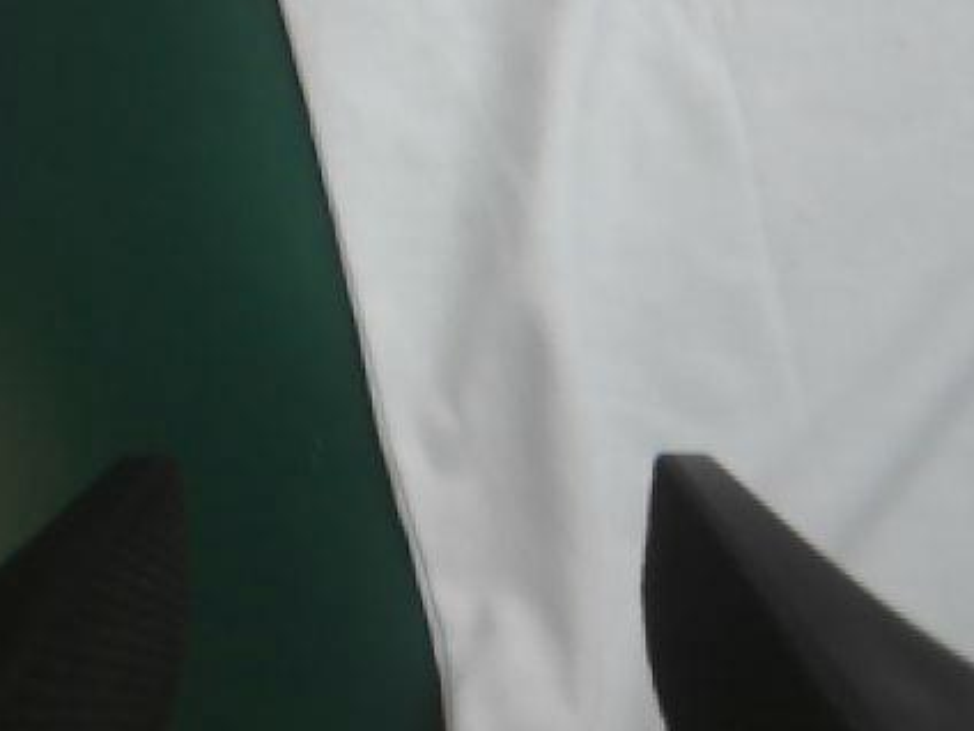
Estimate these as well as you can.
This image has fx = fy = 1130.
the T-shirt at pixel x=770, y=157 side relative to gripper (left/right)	right
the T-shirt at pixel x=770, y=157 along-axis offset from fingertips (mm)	193
